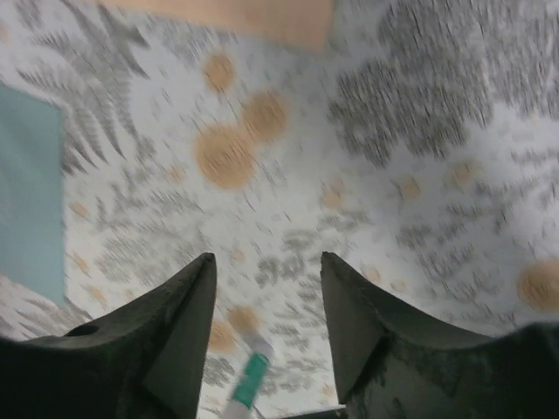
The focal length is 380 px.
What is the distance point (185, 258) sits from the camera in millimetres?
309

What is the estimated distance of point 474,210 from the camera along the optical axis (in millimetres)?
223

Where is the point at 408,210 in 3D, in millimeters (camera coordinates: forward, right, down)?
(235, 79, 1)

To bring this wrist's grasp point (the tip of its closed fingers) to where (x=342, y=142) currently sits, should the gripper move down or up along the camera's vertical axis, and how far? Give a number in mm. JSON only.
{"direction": "up", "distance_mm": 60}

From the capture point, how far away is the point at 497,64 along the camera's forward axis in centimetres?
18.8

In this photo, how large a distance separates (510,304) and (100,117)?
308 mm

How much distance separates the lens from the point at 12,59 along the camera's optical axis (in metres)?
0.27

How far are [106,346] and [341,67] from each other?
19.3 centimetres

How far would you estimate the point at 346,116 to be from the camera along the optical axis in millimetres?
221

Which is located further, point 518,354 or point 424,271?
point 424,271

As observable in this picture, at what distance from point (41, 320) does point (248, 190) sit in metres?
0.33

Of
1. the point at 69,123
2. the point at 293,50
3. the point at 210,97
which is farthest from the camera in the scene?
the point at 69,123

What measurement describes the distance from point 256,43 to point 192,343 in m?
0.18

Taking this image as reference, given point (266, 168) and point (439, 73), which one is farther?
point (266, 168)

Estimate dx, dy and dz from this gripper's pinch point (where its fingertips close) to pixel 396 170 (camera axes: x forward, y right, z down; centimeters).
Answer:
(7.7, 7.4, -4.3)

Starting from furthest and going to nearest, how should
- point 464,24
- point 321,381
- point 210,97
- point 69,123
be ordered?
point 321,381 > point 69,123 > point 210,97 > point 464,24

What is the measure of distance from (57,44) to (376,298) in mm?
277

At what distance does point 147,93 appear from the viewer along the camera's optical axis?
0.829 feet

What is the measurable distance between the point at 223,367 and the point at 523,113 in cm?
31.3

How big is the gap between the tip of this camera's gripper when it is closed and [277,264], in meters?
0.14

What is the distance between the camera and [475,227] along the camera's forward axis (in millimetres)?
227

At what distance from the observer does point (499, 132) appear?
0.20 meters

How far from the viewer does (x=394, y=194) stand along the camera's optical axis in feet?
0.76

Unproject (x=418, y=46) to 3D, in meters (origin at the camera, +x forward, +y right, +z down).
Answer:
(0.195, 0.071, -0.083)

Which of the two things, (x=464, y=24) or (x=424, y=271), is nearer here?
(x=464, y=24)

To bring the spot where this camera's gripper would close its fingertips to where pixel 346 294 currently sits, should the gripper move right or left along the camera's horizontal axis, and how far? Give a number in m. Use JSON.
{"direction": "right", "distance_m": 0.022}

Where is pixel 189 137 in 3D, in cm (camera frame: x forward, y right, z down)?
(25.8, -6.1, -4.9)
